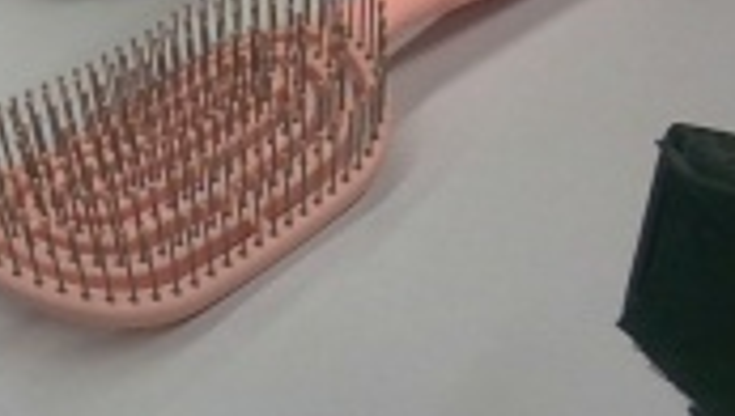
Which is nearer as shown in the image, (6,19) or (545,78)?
(545,78)

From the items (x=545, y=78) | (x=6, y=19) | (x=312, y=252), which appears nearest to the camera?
(x=312, y=252)

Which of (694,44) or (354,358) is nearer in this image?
(354,358)

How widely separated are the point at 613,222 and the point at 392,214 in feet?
0.161

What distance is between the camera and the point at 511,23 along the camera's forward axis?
0.977 ft

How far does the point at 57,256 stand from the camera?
19.1 cm

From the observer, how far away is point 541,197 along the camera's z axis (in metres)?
0.234

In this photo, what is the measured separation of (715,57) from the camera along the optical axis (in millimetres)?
281

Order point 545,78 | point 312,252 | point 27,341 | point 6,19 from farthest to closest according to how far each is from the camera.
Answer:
point 6,19 > point 545,78 > point 312,252 > point 27,341

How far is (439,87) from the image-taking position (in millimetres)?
270

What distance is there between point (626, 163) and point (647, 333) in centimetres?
15.2

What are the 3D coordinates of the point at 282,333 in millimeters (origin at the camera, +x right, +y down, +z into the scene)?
(-18, 27, 197)

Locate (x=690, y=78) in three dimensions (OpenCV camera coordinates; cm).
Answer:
(8.4, -3.5, 27.4)

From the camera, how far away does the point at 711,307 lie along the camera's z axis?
0.089 metres

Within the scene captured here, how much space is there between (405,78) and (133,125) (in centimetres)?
8.4

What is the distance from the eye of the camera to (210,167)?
8.55 inches

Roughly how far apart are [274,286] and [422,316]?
0.033 m

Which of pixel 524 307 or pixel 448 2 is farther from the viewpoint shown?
pixel 448 2

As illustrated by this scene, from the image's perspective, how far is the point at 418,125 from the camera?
25.6 centimetres

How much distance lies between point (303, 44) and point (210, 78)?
2.8 centimetres

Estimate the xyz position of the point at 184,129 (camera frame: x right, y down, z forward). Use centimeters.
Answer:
(-4.5, -2.0, 22.6)

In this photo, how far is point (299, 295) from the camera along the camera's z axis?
20.6cm

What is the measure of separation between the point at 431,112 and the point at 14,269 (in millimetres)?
123
